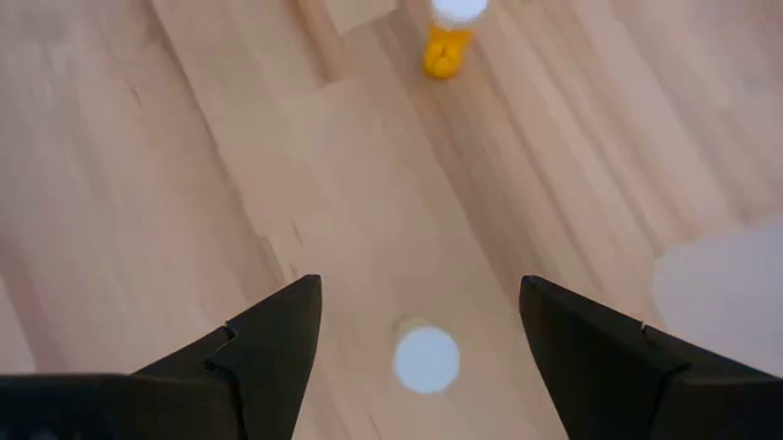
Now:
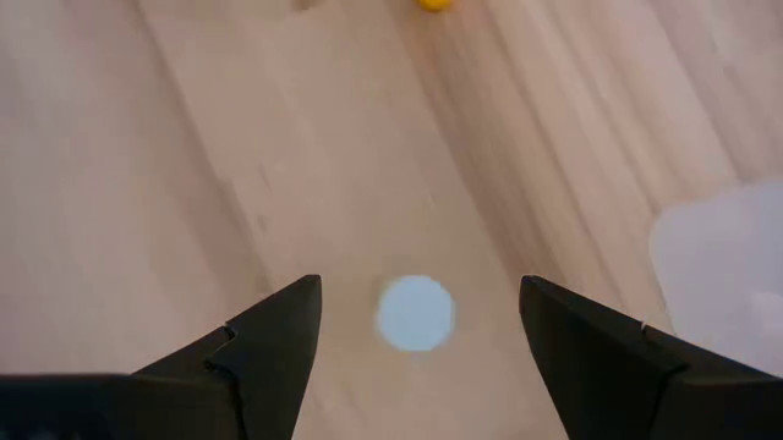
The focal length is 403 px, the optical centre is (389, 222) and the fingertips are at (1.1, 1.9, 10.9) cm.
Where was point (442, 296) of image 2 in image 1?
[450, 346]
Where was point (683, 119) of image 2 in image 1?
[680, 163]
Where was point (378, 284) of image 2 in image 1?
[395, 331]
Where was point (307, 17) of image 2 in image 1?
[333, 89]
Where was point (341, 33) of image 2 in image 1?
[361, 101]
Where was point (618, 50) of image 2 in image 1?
[615, 104]
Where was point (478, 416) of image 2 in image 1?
out of view
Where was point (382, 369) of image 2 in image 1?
[400, 405]
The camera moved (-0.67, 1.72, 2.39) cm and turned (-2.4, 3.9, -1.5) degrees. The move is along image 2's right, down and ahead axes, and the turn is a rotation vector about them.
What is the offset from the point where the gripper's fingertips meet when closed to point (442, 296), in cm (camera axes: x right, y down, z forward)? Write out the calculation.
In image 1: (450, 346)
Lens distortion: small
With the camera's turn undone = (450, 346) rotated by (2.4, -3.9, 1.5) degrees = (419, 328)
Disparity in y = 328 - 296 = 32 px
Pixels from centre = 328 - 222 = 106 px
Depth = (focal length * move down - pixels from centre * move ahead) / disparity = (403 * 1.72 - 106 * 2.39) / 32 = (693.16 - 253.34) / 32 = 439.82 / 32 = 13.7 cm
Right of the camera = (x - centre x) * depth / focal length = (442 - 389) * 13.7 / 403 = 1.8 cm
Down from the camera = (y - centre y) * depth / focal length = (296 - 222) * 13.7 / 403 = 2.5 cm
Offset = (right, down, depth) - fingertips = (1.8, 2.5, 13.7) - (1.1, 1.9, 10.9) = (0.7, 0.6, 2.8) cm
Is that point where the fingertips would close? no
